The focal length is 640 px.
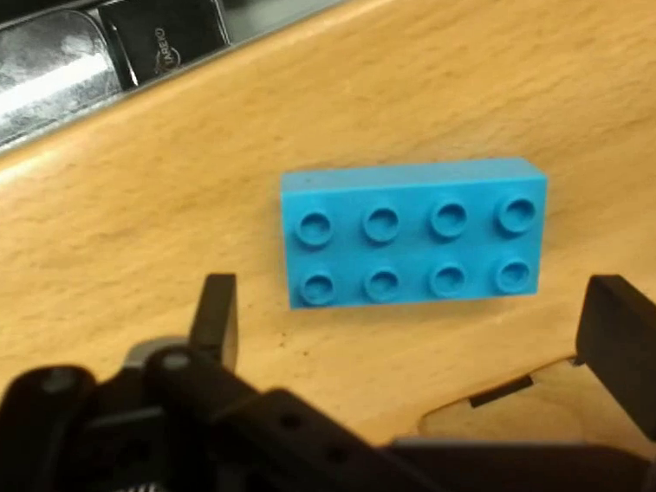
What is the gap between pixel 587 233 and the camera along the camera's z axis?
0.666 feet

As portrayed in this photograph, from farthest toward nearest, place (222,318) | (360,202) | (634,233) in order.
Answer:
(634,233) > (360,202) > (222,318)

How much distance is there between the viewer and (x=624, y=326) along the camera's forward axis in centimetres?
14.4

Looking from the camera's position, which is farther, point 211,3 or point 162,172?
point 211,3

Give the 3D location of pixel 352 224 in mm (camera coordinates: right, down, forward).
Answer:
(6, -6, 173)

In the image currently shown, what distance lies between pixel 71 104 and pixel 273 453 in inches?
10.92

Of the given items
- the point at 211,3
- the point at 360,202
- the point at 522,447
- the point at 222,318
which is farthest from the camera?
the point at 211,3

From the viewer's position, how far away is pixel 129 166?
183mm

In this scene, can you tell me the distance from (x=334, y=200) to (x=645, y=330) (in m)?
0.079

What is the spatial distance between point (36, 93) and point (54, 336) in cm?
16.0

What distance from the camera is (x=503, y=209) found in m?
0.171

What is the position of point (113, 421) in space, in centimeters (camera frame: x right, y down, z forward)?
(-3.7, 3.0, 10.6)

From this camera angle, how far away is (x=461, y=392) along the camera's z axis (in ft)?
0.732

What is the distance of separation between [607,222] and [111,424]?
0.528 ft

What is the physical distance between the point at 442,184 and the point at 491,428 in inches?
3.71

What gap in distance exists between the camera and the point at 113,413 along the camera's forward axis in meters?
0.106

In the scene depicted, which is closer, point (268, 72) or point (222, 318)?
point (222, 318)

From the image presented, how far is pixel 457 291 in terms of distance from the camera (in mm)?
181

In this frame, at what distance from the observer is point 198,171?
186 mm

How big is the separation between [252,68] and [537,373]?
140 millimetres

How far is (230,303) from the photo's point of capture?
0.139 metres

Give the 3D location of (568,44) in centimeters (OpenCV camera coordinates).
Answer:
(6.6, -5.5, 18.0)

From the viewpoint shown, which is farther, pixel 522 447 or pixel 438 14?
pixel 438 14
